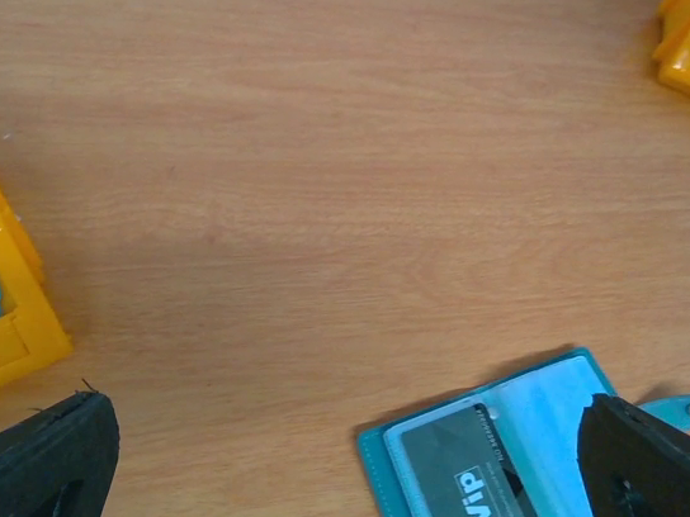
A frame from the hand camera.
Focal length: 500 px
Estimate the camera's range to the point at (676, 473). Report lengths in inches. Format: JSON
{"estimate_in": 2.7}
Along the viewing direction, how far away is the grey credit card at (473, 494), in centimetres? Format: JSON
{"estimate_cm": 24.8}
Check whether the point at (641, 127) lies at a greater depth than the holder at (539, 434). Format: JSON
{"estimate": true}
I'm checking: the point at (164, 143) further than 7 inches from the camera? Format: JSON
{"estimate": true}
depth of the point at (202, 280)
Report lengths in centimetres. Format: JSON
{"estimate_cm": 28.5}
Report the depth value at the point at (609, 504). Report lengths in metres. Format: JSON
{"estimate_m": 0.084}
